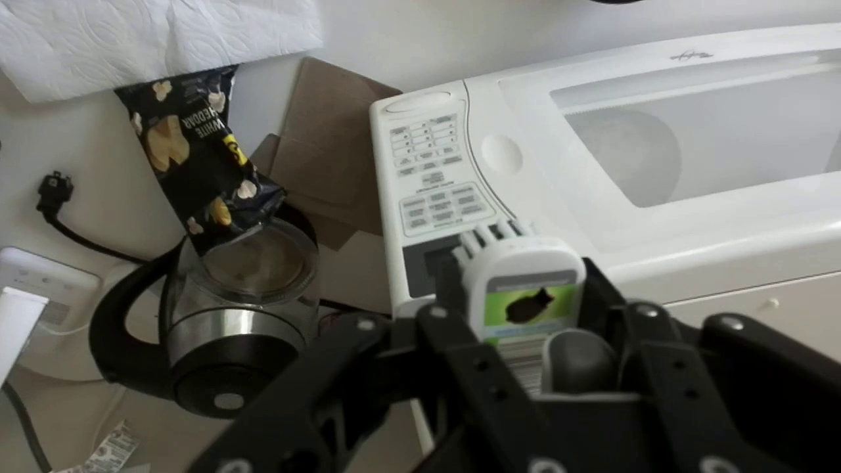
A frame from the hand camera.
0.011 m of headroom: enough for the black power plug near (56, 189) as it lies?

no

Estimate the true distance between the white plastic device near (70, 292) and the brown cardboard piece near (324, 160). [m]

0.368 m

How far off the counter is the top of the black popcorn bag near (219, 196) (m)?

0.112 m

